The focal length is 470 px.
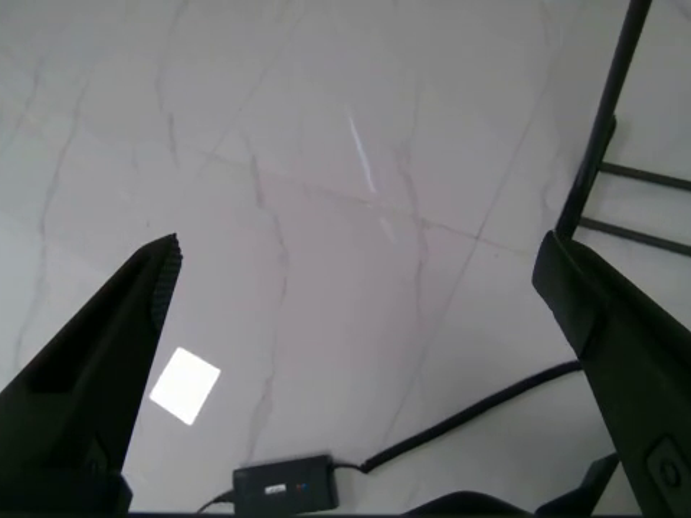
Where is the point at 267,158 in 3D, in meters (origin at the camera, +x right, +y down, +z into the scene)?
(-0.216, -0.273, 1.276)

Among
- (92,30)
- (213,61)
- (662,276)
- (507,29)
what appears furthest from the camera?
(92,30)

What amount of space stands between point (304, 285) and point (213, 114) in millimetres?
651

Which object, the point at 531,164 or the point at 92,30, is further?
the point at 92,30

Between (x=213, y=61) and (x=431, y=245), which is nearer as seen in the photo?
(x=431, y=245)

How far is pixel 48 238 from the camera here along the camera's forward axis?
4.516 feet

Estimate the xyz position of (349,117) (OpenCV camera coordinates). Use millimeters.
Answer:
(8, -381, 1267)

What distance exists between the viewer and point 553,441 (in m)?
0.865

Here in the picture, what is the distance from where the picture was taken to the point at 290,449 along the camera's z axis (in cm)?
97.7

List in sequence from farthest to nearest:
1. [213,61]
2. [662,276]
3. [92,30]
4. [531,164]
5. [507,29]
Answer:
[92,30]
[213,61]
[507,29]
[531,164]
[662,276]

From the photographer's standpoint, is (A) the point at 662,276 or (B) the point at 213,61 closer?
(A) the point at 662,276

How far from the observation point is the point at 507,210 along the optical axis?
1.058 metres

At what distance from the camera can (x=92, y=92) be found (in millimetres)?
1578

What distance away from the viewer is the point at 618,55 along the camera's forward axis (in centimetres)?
68.1

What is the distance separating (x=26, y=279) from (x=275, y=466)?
3.199 ft

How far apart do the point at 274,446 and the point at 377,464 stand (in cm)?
22.4

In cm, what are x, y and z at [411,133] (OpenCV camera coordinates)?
(16.4, -31.8, 119.9)

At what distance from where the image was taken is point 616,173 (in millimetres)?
1024

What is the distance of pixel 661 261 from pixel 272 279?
2.678 feet

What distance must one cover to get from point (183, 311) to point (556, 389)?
85.2 cm

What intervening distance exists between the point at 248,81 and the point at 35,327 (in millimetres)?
948

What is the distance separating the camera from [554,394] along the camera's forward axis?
892mm

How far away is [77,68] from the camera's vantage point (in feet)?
5.432
